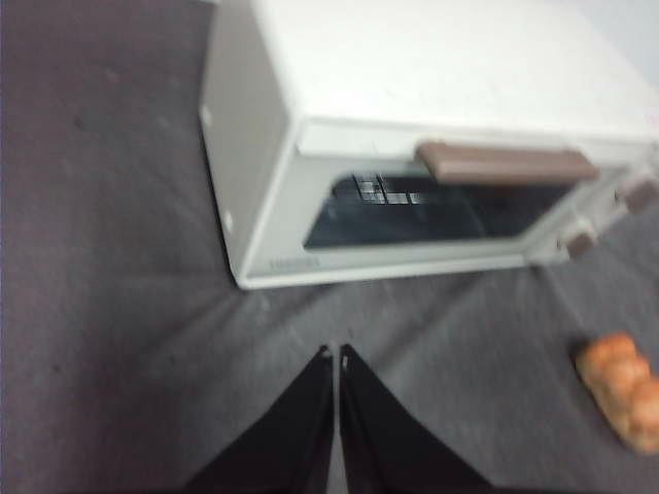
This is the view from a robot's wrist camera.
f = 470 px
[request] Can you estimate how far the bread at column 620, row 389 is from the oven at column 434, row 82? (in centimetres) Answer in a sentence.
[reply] In the real scene, the oven at column 434, row 82 and the bread at column 620, row 389 are separated by 32.3 cm, point to point.
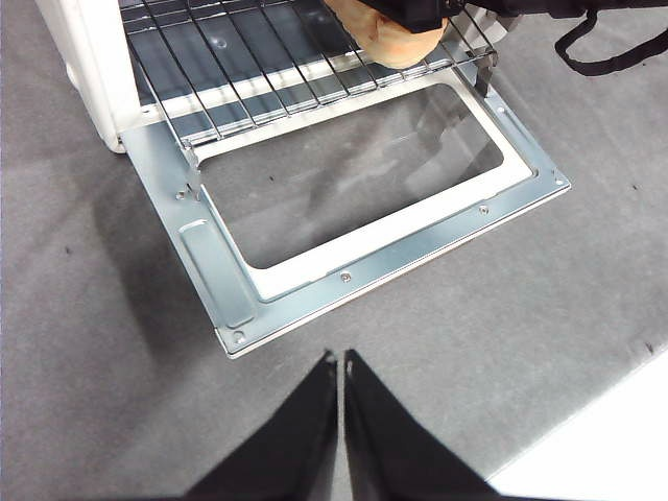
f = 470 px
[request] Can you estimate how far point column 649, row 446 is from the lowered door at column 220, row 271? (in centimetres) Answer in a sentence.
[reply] In the real scene, the lowered door at column 220, row 271 and point column 649, row 446 are separated by 32.5 cm, point to point.
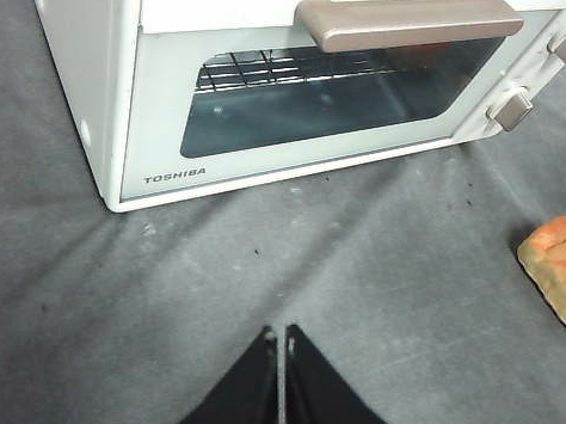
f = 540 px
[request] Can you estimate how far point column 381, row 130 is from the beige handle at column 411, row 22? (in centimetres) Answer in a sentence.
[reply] In the real scene, the beige handle at column 411, row 22 and point column 381, row 130 are separated by 16.1 cm, point to point.
